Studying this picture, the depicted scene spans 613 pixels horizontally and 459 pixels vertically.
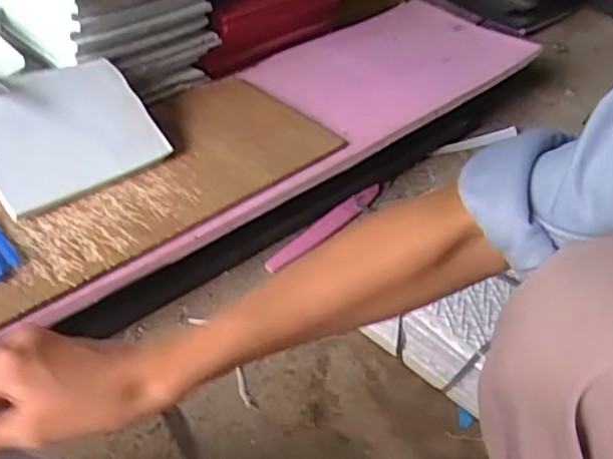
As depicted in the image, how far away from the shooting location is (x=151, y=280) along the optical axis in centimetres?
70.4

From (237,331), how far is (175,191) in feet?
1.324

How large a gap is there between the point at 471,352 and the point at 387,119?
656 mm

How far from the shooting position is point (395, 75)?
114.2 cm

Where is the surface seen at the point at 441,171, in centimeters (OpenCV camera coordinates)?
(20.8, -8.9, 96.1)

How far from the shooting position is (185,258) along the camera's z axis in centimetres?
68.9

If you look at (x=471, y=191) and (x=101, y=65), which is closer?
(x=471, y=191)

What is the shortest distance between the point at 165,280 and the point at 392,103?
613 mm

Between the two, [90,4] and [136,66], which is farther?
[136,66]

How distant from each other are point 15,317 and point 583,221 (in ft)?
1.621

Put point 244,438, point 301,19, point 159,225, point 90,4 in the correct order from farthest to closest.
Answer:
point 301,19 → point 90,4 → point 159,225 → point 244,438

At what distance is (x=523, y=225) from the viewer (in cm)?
31.0

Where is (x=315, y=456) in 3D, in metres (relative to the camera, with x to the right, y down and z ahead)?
(0.009, 0.220, 0.610)

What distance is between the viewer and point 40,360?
325 millimetres

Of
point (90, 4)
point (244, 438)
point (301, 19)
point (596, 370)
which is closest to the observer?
point (596, 370)

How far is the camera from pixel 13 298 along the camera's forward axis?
0.593 m

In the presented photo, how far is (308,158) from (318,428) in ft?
1.149

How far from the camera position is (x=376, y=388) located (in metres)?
0.666

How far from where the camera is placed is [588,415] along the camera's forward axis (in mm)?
235

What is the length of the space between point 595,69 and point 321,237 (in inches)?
38.22

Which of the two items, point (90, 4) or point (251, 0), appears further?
point (251, 0)

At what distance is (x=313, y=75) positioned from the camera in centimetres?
107.1

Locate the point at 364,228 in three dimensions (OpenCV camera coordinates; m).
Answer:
(0.033, 0.000, 0.352)
